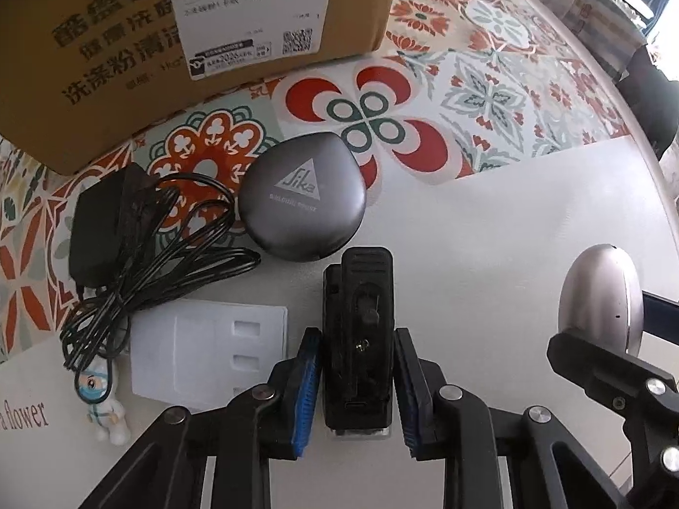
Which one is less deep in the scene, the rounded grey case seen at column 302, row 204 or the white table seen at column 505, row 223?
rounded grey case

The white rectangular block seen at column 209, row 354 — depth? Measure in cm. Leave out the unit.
10.8

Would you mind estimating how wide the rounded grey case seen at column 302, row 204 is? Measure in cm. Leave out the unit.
5.2

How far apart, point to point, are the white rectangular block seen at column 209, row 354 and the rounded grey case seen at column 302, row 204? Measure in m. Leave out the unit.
0.072

